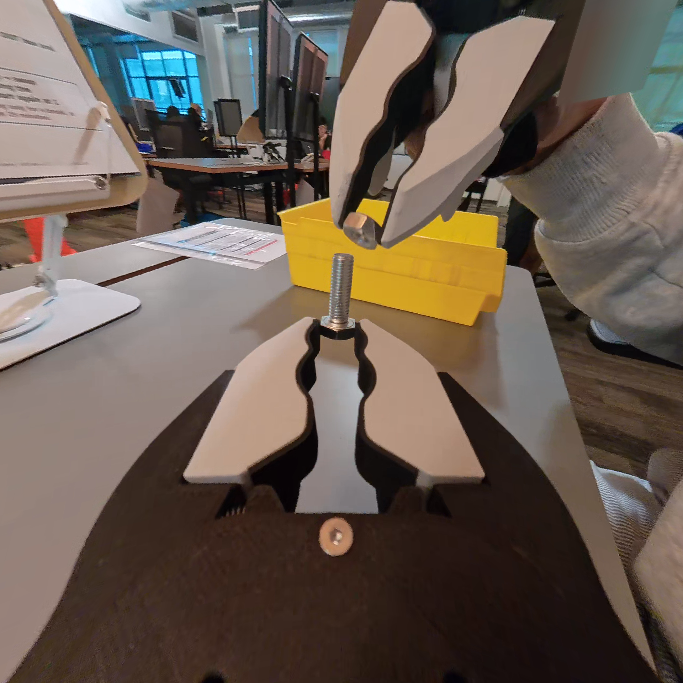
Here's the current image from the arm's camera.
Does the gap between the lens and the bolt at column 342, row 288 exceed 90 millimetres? yes
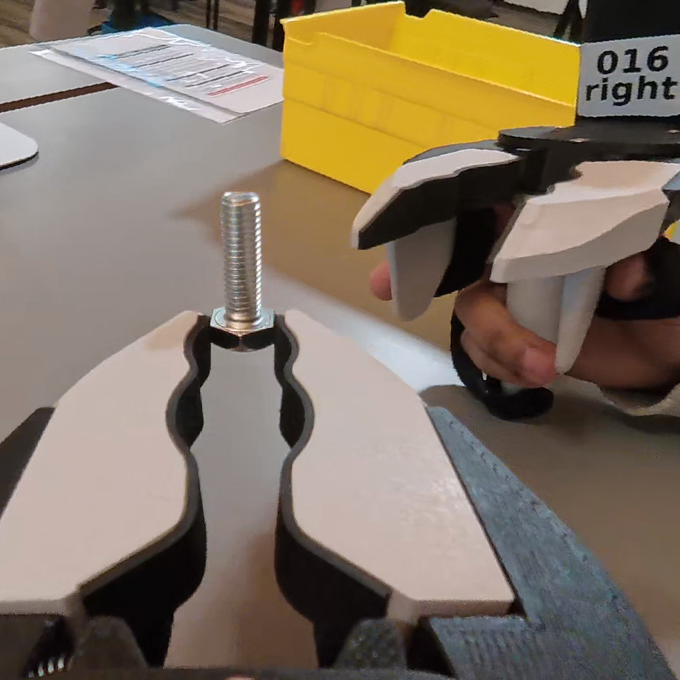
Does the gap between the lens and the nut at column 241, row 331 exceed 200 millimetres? no
